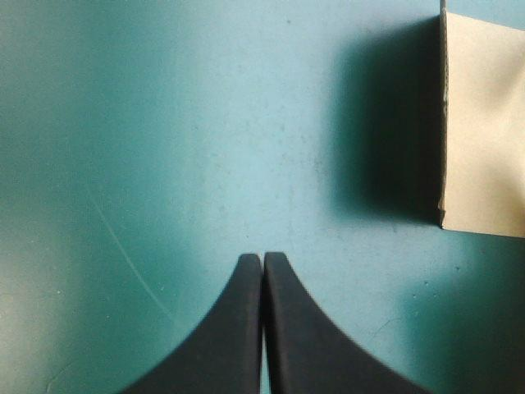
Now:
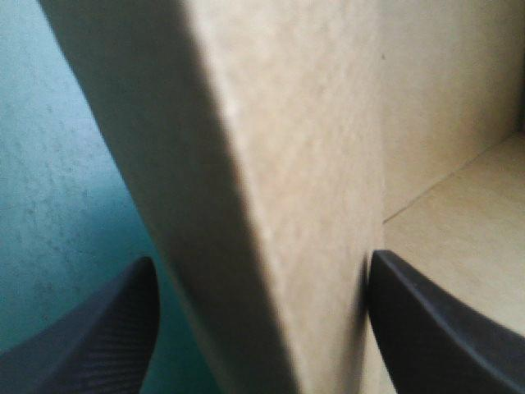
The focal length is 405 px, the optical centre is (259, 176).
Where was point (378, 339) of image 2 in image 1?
on the gripper
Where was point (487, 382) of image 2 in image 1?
on the gripper
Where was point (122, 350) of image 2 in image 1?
on the gripper
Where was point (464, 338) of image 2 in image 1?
on the gripper
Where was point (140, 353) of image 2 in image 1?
on the gripper
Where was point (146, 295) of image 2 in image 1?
on the gripper
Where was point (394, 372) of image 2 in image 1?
on the gripper
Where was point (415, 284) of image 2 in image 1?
on the gripper
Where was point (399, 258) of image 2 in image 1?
on the gripper
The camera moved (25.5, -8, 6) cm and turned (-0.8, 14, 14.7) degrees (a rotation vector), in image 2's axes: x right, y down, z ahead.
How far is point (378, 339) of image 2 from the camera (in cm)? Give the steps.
Match in image 1: it moves with the camera, so can't triangulate
Estimated depth ≈ 11.1 cm
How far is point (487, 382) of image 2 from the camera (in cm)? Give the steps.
Match in image 1: it moves with the camera, so can't triangulate
Estimated depth ≈ 6.1 cm
